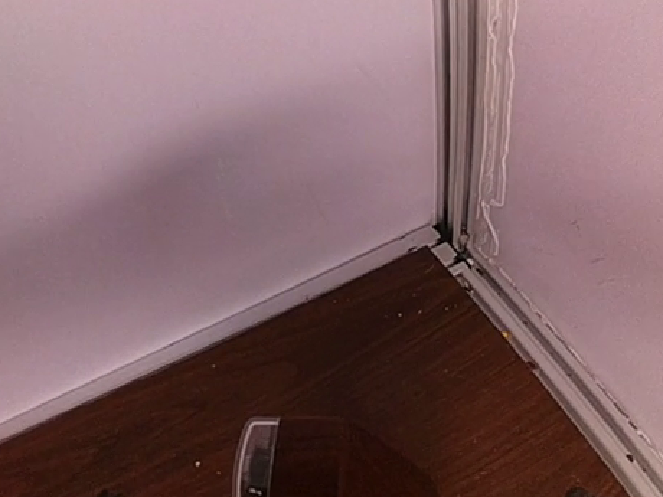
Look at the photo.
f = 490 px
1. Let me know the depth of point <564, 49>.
about 289 millimetres
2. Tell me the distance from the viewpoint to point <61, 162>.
about 292 millimetres
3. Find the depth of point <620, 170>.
about 287 millimetres
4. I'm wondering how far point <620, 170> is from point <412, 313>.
about 211 millimetres
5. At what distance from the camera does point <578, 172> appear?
about 328 millimetres
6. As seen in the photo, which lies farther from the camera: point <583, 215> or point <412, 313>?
point <412, 313>
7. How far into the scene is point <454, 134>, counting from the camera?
about 415 millimetres
